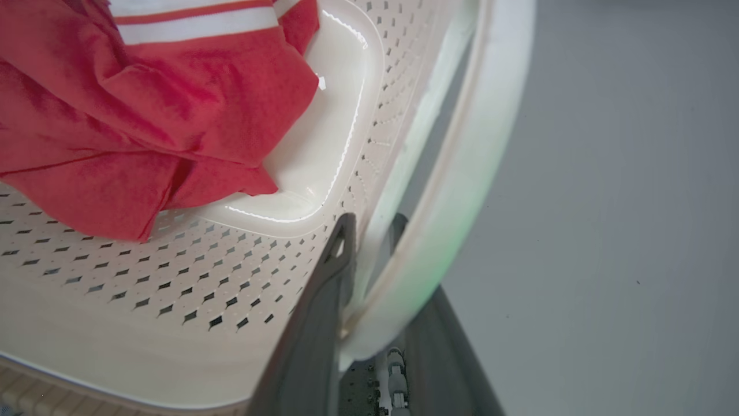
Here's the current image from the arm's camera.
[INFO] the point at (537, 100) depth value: 391 millimeters.
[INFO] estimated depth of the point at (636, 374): 405 millimeters.
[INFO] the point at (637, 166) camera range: 394 millimeters.
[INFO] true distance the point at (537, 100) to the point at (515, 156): 83 millimeters.
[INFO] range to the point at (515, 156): 396 millimeters.
